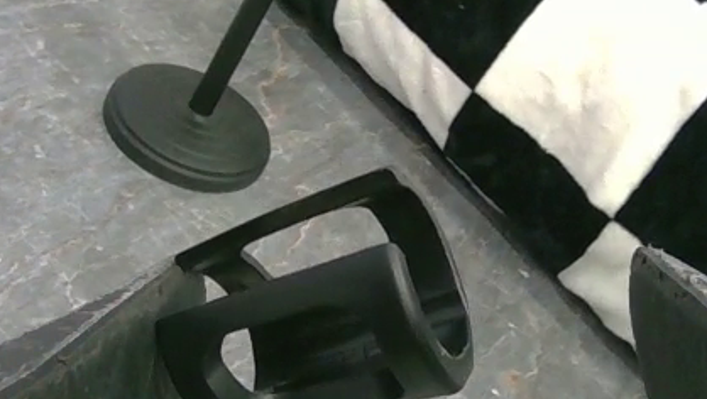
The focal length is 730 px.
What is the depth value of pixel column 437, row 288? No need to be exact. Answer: 0.13 m
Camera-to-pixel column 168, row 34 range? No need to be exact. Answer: 0.58 m
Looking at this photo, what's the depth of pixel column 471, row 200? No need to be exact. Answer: 0.63 m
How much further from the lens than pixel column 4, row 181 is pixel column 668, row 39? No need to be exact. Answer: 0.08 m
